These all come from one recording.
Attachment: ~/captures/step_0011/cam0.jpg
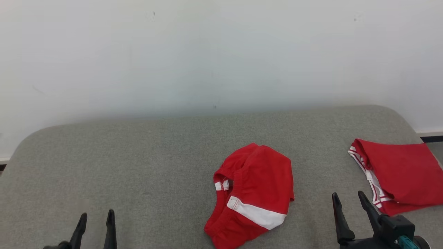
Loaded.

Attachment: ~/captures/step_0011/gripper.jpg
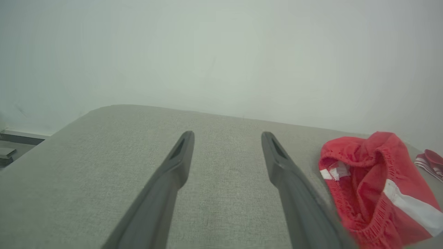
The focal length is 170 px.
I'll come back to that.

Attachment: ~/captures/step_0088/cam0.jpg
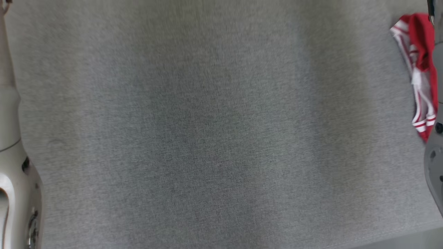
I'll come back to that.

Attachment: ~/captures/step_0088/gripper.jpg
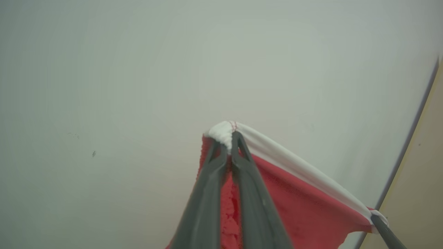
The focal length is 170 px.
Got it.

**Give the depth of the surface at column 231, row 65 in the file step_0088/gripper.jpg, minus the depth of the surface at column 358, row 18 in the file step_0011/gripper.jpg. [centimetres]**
-11.8

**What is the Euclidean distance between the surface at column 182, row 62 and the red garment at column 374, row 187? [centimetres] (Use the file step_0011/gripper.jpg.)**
60.7

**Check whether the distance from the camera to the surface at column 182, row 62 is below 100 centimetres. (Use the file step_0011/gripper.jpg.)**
Yes.

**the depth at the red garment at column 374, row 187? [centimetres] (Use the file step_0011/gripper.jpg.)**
23.3

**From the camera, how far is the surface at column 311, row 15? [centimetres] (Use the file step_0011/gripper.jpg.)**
54.3

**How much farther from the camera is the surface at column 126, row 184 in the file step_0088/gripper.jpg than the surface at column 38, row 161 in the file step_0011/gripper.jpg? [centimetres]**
12.9

